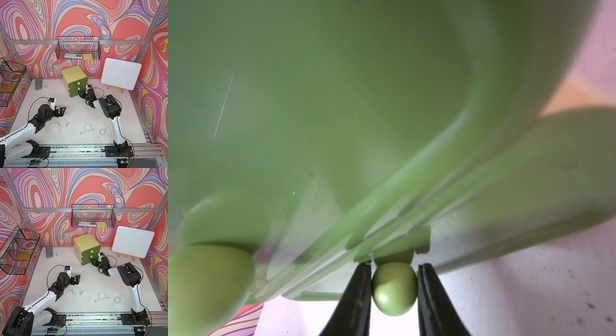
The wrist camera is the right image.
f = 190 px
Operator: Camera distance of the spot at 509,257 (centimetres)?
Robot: 9.7 centimetres.
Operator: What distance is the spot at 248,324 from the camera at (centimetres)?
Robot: 52.9 centimetres.
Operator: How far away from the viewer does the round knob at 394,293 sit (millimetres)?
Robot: 87 millimetres.
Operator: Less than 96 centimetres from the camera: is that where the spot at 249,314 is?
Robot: Yes.
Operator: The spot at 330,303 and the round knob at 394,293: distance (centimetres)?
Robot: 19.6 centimetres.
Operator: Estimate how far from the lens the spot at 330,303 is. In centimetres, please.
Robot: 23.5 centimetres.
